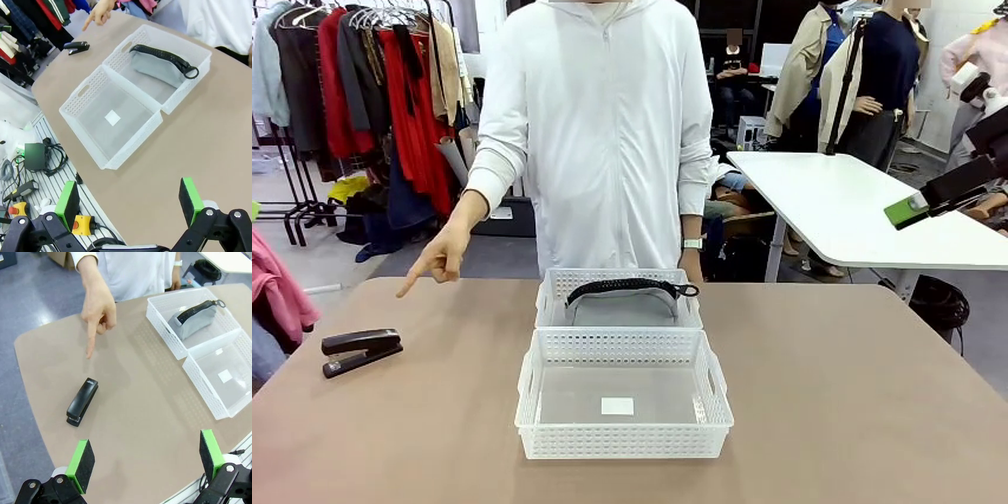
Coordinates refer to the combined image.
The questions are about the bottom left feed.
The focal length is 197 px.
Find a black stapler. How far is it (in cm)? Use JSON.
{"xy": [82, 402], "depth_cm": 43.6}
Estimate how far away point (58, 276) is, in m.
1.969
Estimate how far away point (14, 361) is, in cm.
147.4
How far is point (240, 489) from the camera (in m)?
0.082
